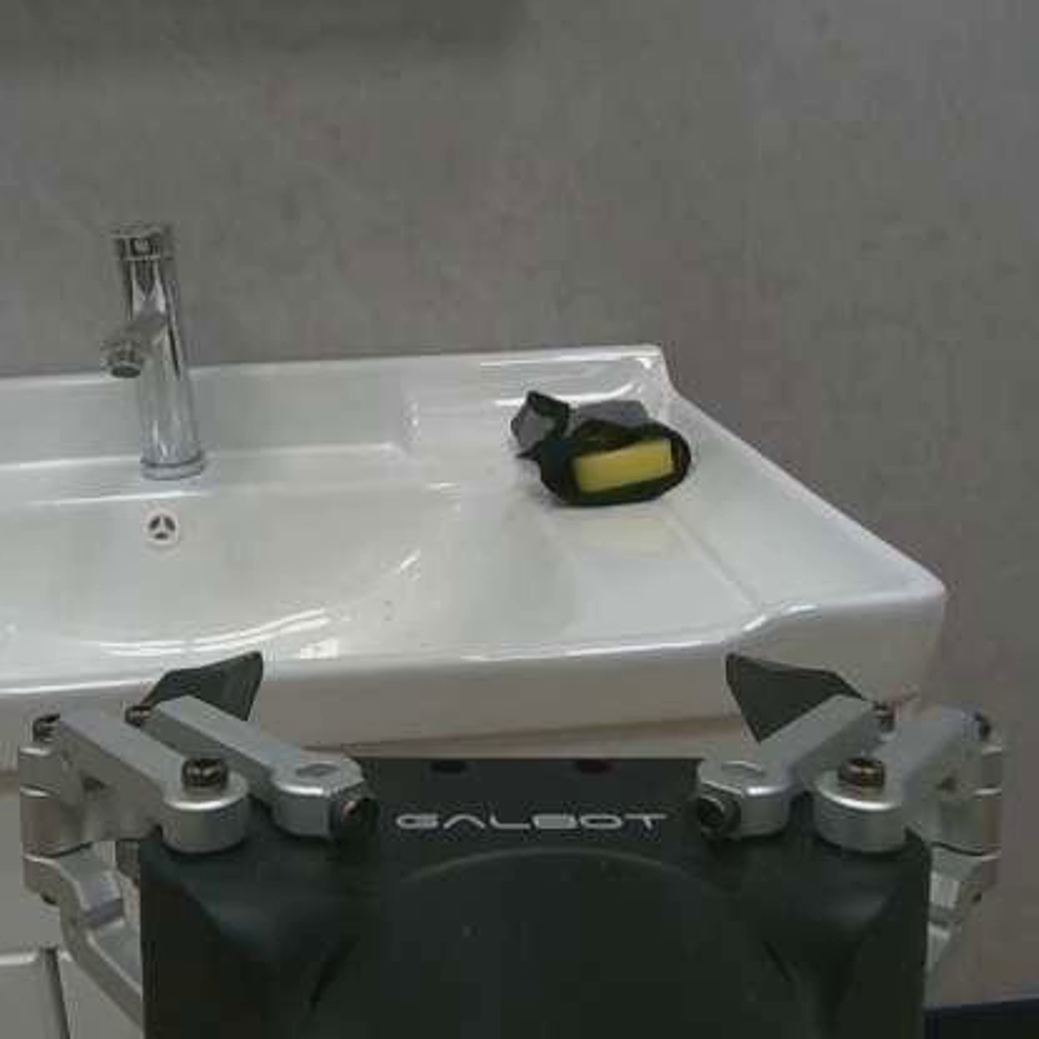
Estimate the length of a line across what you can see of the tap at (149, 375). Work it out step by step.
True size ~ 19.1 cm
Opposite edges: (128, 229), (164, 479)
Size in the image = sqrt((164 - 128)**2 + (479 - 229)**2) = 253 px
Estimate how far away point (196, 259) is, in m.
0.793
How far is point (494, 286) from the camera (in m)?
0.820
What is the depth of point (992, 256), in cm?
84.5
